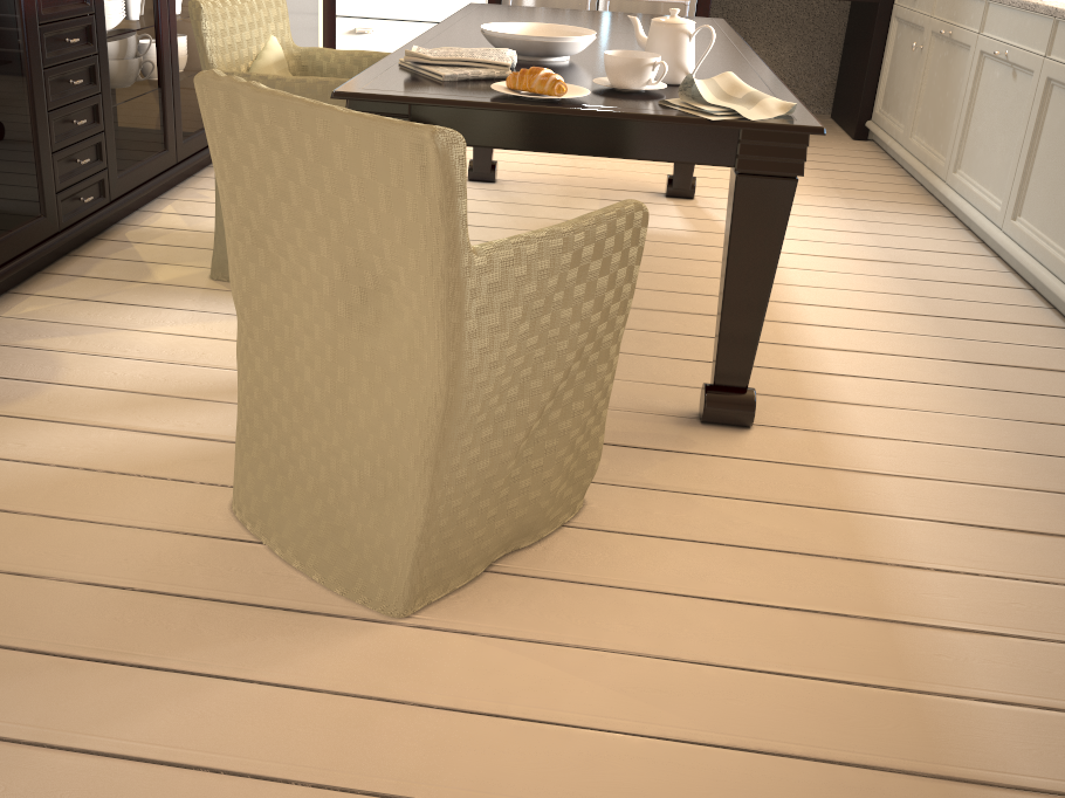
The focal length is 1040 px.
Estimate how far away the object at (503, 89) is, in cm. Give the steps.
Edges: (491, 89), (591, 92)
Physical span ≈ 19.5 cm
Span in the image = √((591 - 491)² + (92 - 89)²) = 100 px
Depth = focal length · physical span / span in the image = 1040 · 19.5 / 100 = 202.8 cm
